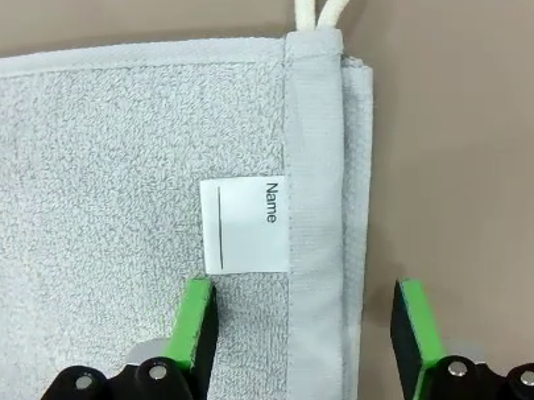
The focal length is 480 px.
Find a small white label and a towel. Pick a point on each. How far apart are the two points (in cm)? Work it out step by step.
Small white label: at (245, 209), depth ≈ 14.8 cm
Towel: at (37, 221), depth ≈ 15.7 cm
Offset in the image plane ≈ 8.0 cm
Depth offset = 15.7 − 14.8 = 0.9 cm
Total distance = √(offset in the image plane² + depth offset²) = √(8.0² + 0.9²) = 8.1 cm
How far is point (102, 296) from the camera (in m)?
0.16
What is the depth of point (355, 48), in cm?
14.1
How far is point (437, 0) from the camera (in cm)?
13.6
